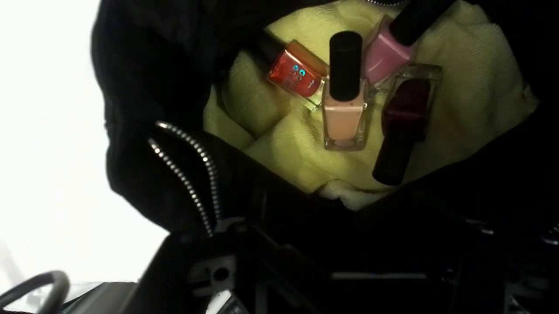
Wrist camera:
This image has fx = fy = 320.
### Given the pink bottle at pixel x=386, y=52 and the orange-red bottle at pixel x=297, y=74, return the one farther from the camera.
orange-red bottle

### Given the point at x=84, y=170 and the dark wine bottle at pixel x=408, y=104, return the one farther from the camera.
point at x=84, y=170

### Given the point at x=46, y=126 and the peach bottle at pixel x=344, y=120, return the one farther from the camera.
point at x=46, y=126

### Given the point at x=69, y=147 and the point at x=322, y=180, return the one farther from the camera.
point at x=69, y=147

